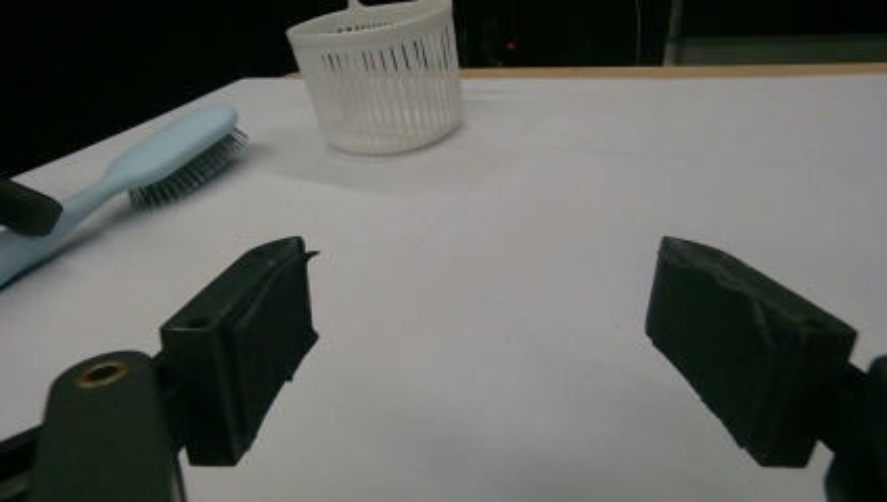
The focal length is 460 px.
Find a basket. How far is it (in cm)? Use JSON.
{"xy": [377, 59], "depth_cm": 31.0}
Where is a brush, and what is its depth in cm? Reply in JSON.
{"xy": [170, 162], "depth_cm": 34.7}
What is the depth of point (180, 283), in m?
0.267
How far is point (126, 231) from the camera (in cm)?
33.6
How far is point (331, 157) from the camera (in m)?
0.381
